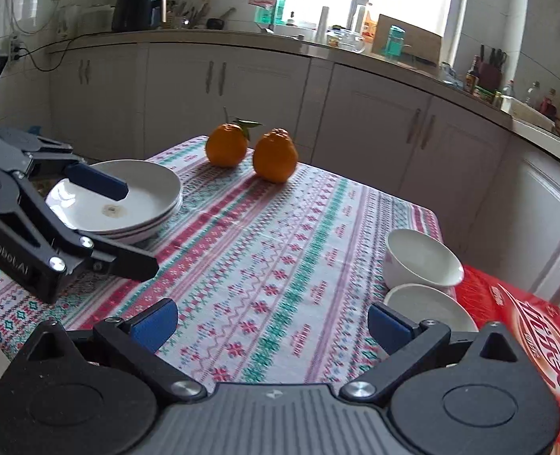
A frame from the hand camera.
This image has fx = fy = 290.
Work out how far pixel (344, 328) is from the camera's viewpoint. Pixel (344, 328) sits about 0.282 m away.
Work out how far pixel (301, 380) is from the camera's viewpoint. Pixel (301, 380) sits about 0.225 m away.
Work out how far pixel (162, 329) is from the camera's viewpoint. Pixel (162, 329) sits about 0.110 m away.
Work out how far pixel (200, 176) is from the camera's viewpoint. Pixel (200, 176) sits about 0.493 m away.
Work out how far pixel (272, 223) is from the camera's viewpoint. Pixel (272, 223) sits about 0.418 m away.
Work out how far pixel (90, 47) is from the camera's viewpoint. Pixel (90, 47) sits about 1.112 m away.
